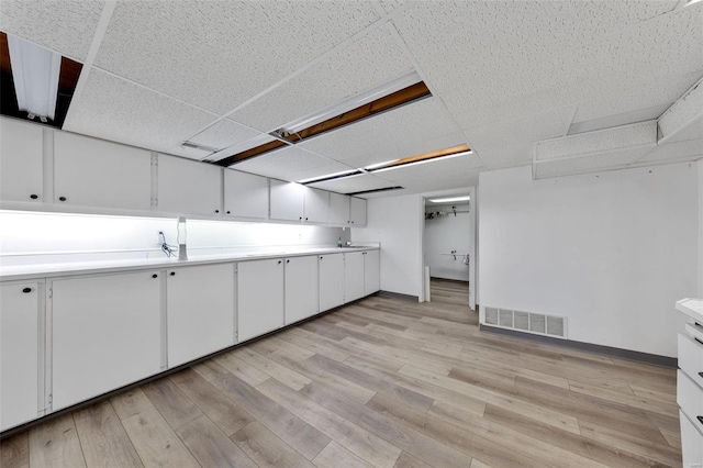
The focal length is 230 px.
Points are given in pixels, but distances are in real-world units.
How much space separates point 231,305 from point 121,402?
101 cm

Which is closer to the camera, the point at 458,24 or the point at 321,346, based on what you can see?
the point at 458,24

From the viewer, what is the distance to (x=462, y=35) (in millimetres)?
995

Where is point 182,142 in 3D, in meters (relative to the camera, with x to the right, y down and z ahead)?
(-1.56, -0.85, 2.09)

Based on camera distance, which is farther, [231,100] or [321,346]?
[321,346]

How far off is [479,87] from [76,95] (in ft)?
7.99

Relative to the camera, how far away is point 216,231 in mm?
3043

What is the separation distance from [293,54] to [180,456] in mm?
2283

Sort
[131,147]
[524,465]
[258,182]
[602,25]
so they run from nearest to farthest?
[602,25] < [524,465] < [131,147] < [258,182]

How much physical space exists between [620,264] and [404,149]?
2.58 meters

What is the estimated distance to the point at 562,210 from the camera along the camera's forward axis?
8.71 feet

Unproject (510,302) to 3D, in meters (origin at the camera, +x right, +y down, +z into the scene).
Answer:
(2.06, 0.89, 2.93)

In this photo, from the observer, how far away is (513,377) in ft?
6.66

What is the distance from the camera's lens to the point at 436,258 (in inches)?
276

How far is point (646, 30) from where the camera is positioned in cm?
95

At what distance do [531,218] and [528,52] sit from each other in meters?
2.35

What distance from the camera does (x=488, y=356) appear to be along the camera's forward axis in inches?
94.3

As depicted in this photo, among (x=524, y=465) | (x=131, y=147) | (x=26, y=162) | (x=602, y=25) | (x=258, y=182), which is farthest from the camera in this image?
(x=258, y=182)

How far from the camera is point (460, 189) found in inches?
160

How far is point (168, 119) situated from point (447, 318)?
13.4 feet

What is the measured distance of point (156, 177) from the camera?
226 centimetres

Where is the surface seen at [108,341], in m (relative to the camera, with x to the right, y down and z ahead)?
(-1.88, 0.83, 1.75)

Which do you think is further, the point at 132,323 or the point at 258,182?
the point at 258,182
